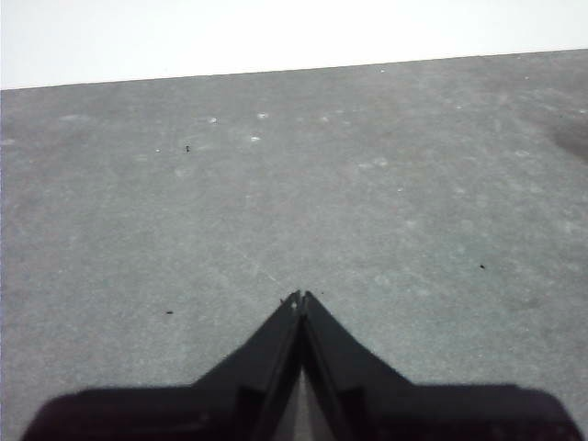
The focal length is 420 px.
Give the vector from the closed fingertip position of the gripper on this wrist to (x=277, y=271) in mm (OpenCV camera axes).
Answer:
(-17, 9, 168)

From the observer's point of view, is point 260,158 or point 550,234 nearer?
point 550,234

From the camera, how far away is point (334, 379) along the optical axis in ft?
0.264

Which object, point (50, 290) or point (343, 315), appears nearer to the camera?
point (343, 315)

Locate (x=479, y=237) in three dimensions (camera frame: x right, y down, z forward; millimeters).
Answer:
(140, 13, 330)

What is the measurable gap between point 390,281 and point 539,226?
0.476ft

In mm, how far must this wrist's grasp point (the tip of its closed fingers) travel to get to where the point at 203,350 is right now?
136

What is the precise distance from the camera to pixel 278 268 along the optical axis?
11.93 inches

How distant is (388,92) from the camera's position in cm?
61.6

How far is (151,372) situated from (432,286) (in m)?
0.185

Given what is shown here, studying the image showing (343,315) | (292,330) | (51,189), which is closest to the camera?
(292,330)

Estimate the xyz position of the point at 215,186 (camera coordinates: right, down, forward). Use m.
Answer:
(-0.082, -0.033, 0.401)

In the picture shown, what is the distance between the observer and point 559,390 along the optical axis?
0.221 meters

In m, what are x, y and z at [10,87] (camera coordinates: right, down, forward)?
(-0.455, -0.210, 0.654)

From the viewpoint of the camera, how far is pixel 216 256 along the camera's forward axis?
0.315m

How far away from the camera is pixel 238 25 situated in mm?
668

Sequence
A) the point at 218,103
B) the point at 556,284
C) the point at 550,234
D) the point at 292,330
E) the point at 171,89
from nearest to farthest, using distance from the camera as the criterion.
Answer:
the point at 292,330 < the point at 556,284 < the point at 550,234 < the point at 218,103 < the point at 171,89

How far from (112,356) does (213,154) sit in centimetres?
26.3

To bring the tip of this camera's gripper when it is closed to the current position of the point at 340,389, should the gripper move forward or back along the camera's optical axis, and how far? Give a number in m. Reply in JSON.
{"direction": "back", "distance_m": 0.057}

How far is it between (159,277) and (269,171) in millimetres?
171

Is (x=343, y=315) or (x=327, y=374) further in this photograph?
(x=343, y=315)

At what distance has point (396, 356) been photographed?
240 mm

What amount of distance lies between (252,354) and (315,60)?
0.706 meters

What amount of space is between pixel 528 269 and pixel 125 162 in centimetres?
39.1

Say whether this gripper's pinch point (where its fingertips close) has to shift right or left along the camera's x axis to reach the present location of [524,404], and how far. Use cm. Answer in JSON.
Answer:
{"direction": "right", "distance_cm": 2.9}

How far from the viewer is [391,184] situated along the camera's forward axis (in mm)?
398

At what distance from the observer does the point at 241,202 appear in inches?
14.83
